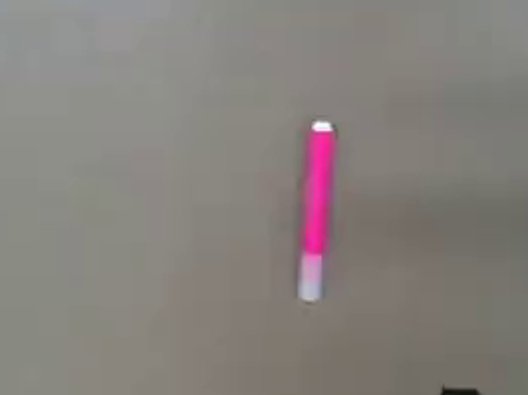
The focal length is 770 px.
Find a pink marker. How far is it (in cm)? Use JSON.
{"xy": [318, 179], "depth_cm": 55.7}
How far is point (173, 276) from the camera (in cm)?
57.8
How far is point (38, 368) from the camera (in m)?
0.592
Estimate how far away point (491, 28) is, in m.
0.546
